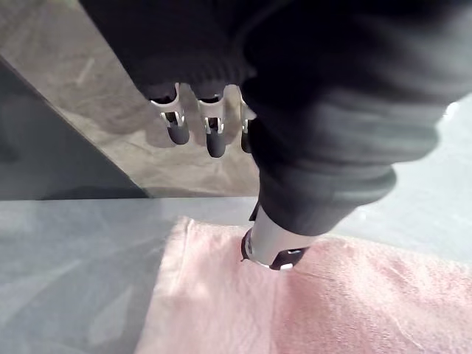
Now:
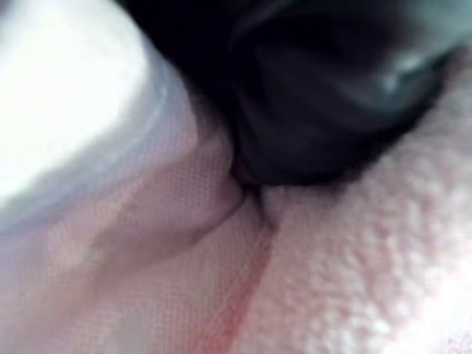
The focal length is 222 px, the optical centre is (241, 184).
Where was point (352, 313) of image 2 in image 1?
out of view
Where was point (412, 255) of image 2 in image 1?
out of view
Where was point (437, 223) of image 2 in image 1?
out of view
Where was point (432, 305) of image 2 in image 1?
out of view
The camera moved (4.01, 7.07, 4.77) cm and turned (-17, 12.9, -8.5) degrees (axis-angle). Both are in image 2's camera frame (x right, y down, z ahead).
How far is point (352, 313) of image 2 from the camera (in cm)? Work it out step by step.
In image 1: out of view, so can't triangulate
Depth by eye ~ 6.2 cm
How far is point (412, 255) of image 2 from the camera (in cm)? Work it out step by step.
In image 1: out of view, so can't triangulate
Depth by eye ~ 5.7 cm
